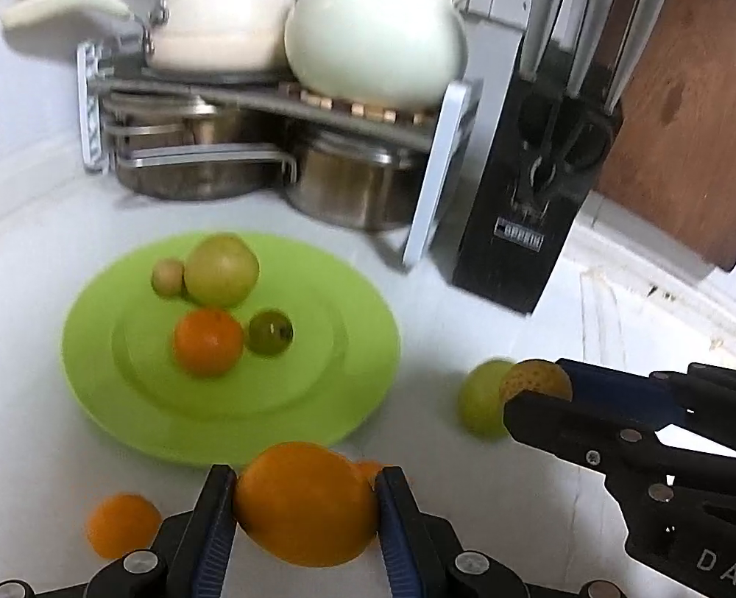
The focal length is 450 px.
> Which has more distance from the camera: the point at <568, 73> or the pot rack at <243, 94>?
The more distant is the pot rack at <243, 94>.
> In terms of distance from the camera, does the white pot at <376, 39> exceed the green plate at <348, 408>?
yes
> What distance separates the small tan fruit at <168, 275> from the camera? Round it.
Depth: 29 cm.
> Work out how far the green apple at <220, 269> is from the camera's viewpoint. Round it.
It's 28 cm away.
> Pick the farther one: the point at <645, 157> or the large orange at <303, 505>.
Farther: the point at <645, 157>
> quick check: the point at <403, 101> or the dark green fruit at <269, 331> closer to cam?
Pretty sure it's the dark green fruit at <269, 331>.
